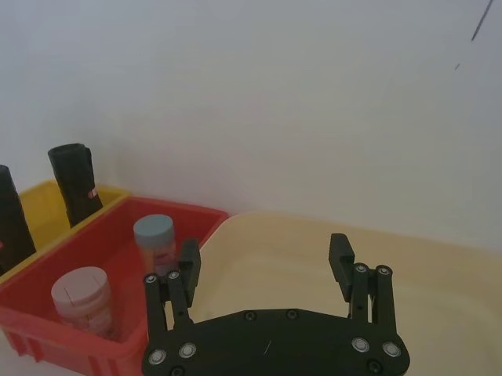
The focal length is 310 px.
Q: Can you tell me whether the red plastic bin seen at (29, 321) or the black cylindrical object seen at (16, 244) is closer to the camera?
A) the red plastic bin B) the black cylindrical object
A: A)
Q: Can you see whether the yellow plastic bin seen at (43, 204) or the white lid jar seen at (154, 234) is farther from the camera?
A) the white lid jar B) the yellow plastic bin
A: B)
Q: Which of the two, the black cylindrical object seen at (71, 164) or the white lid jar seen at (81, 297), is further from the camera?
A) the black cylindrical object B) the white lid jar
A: A)
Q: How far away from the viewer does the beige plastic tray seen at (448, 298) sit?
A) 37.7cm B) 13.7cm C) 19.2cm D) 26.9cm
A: A)
